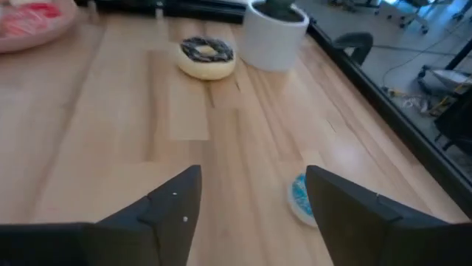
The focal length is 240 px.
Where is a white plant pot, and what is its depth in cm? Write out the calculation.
Pixel: (274, 33)
Endpoints: (242, 28), (302, 39)
Size in pixels = sqrt((302 - 242)^2 + (39 - 28)^2) = 61 px
True size: about 8.9 cm
Distance = focal length * true size / size in pixels = 240 * 8.9 / 61 = 35.0 cm
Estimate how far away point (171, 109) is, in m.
0.271
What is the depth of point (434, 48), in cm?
333.2
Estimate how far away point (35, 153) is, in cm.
20.2
